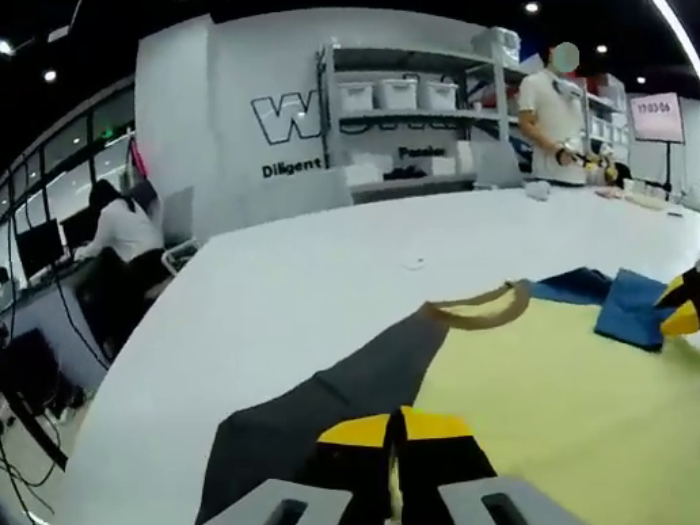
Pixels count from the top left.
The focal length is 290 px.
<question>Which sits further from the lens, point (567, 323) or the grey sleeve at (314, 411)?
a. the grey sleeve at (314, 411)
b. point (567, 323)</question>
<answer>b. point (567, 323)</answer>
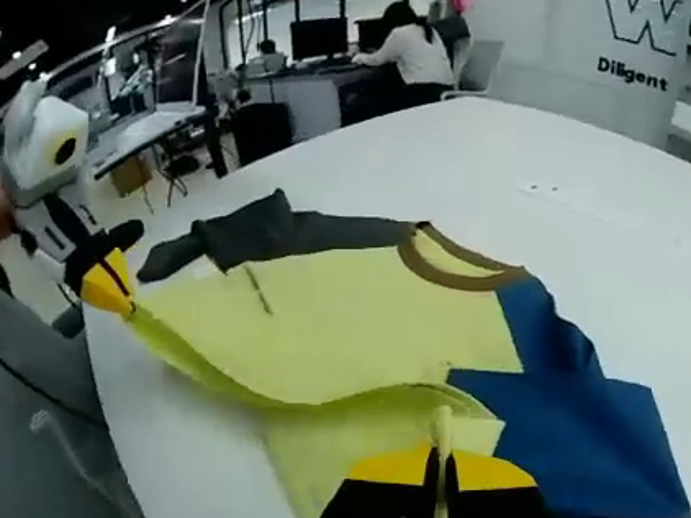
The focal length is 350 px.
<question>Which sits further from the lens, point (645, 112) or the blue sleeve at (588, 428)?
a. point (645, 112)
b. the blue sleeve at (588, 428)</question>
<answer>a. point (645, 112)</answer>
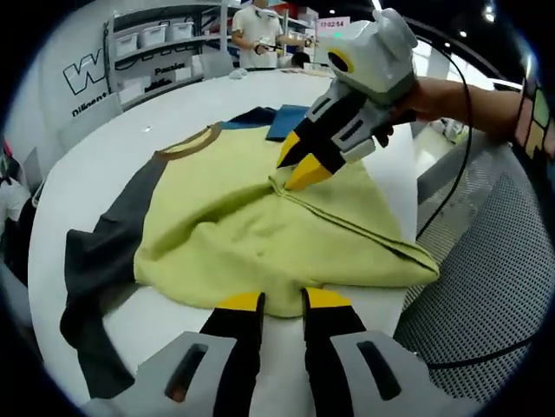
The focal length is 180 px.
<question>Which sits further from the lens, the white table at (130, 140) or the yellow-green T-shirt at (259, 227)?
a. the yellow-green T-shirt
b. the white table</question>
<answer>b. the white table</answer>
